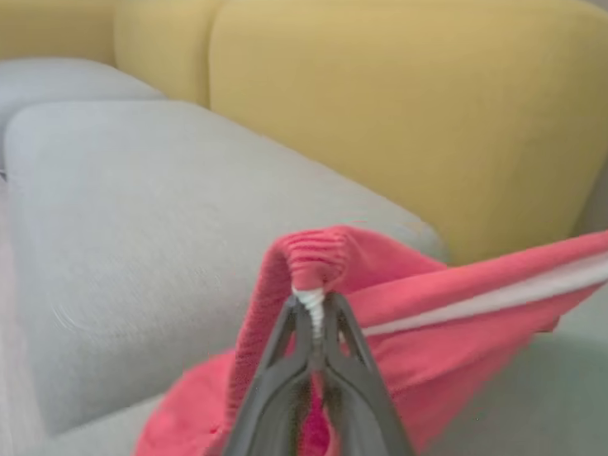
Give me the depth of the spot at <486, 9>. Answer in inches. It's about 25 inches away.
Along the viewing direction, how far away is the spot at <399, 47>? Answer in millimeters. About 739 millimeters from the camera.
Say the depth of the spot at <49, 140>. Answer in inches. The depth is 33 inches.
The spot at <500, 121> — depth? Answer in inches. Its depth is about 24 inches.
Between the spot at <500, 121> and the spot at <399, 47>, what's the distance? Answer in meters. My estimate is 0.24 meters.
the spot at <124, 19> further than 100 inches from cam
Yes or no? No.
